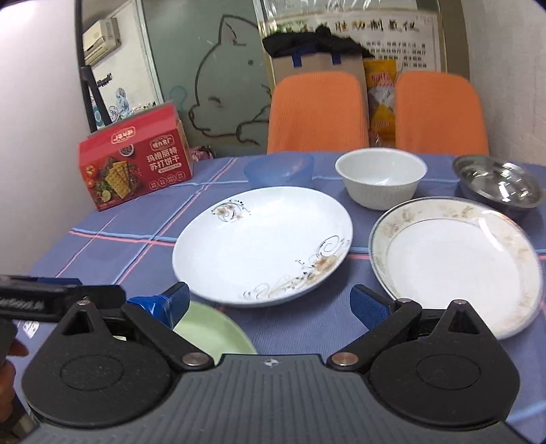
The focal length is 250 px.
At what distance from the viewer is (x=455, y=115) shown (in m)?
0.655

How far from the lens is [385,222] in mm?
226

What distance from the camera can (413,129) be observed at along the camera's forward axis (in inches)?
28.57

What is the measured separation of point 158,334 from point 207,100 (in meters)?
1.632

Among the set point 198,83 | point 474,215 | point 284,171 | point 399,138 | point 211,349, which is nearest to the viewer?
point 211,349

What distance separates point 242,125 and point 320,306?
1.464 meters

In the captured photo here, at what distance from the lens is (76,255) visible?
32.3cm

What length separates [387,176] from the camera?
1.059 ft

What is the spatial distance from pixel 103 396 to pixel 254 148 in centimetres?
159.9

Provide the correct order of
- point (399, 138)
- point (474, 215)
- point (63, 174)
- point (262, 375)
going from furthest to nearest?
point (399, 138) → point (63, 174) → point (474, 215) → point (262, 375)

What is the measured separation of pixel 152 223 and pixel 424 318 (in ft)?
1.228

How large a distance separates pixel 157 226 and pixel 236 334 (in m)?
0.250

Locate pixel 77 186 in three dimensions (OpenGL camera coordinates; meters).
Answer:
(-0.565, 0.108, -0.565)

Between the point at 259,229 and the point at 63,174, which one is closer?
the point at 259,229

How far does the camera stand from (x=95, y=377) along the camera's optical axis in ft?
0.130

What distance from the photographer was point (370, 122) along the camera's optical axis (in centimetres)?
106.0

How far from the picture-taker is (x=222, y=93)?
1.379m

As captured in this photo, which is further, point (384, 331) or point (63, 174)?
point (63, 174)

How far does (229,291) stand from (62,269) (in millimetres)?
311

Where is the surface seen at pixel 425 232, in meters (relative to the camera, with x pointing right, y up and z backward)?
(0.155, -0.009, -0.227)

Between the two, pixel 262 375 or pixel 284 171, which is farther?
pixel 284 171

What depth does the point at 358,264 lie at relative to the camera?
0.224 metres

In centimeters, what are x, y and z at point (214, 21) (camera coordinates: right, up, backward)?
(-34.7, 117.7, -109.9)
